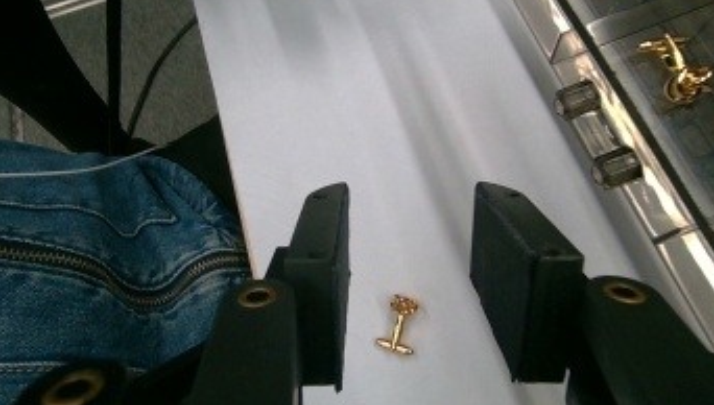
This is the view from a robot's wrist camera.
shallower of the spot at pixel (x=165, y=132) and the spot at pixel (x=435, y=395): The spot at pixel (x=435, y=395).
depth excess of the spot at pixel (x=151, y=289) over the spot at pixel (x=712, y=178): 7 cm.
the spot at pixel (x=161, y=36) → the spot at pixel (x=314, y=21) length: 103 cm.
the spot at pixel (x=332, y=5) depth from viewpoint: 27 cm.
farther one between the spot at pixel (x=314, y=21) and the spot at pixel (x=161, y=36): The spot at pixel (x=161, y=36).
